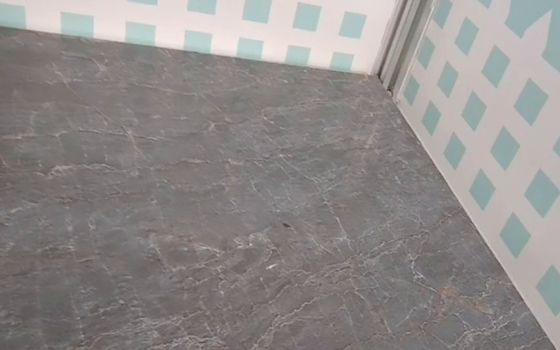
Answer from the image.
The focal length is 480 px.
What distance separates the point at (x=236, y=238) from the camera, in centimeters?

34.4 cm

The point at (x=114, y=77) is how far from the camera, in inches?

18.1 in

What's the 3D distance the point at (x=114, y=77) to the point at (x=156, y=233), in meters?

0.186 m

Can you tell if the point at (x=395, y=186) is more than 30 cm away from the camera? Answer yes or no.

Yes

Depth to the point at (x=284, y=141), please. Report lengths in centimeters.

44.7 cm

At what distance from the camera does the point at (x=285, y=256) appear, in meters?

0.342 m

